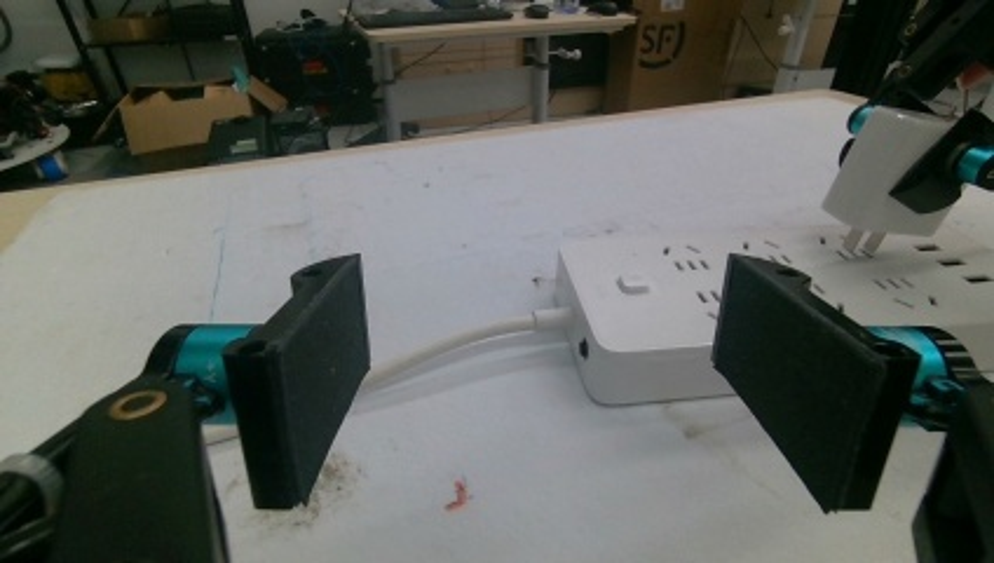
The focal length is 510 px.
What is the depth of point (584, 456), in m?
0.190
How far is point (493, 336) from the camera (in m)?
0.230
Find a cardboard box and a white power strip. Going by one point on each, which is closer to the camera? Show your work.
Cardboard box: at (666, 52), depth ≈ 247.0 cm
White power strip: at (636, 285), depth ≈ 22.4 cm
Compare the depths: 22.4 < 247.0
Closer to the camera: white power strip
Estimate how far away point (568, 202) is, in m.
0.370
